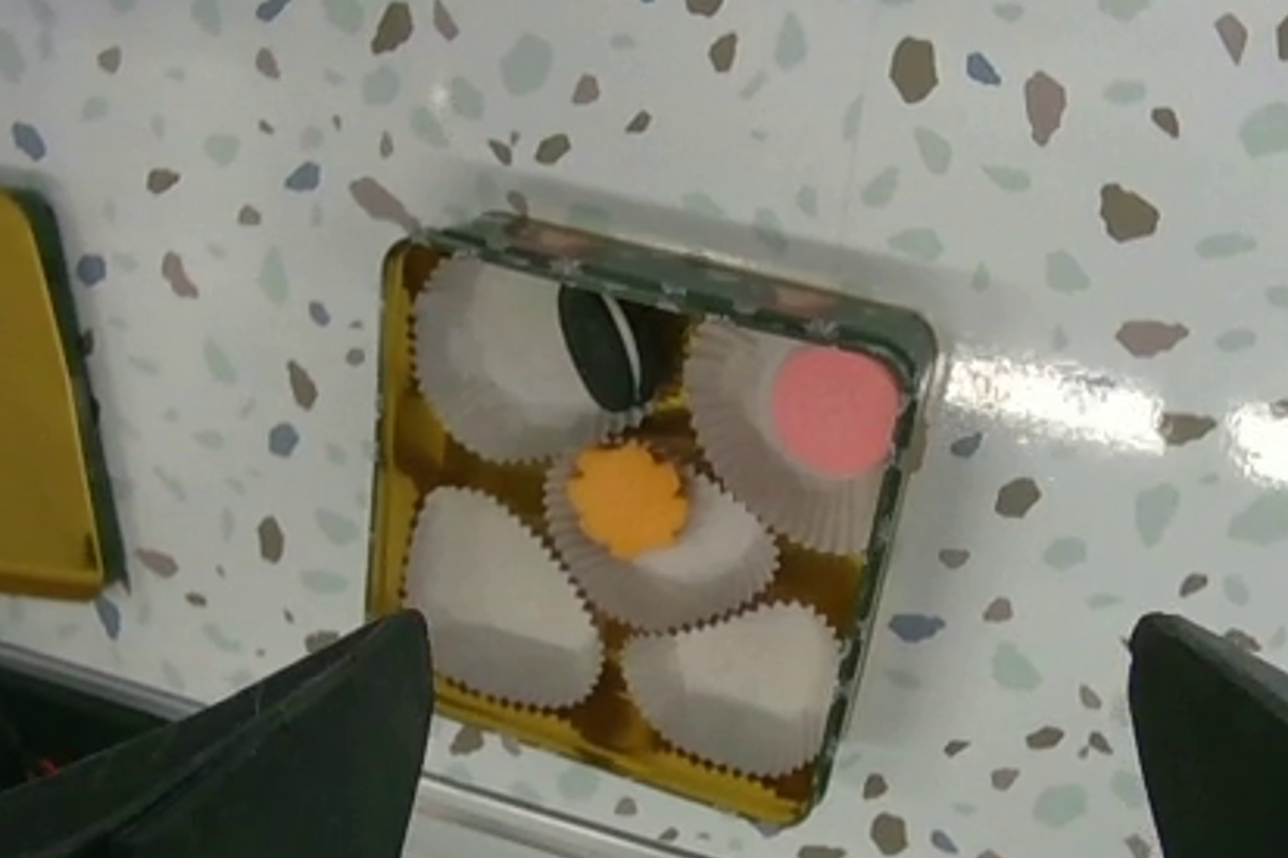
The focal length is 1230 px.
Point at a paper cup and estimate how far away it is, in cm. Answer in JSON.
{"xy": [519, 641], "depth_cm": 46.5}
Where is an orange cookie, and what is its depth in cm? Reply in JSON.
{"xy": [628, 494], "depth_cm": 42.3}
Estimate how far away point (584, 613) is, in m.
0.450
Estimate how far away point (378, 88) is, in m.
0.419
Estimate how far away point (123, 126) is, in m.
0.450
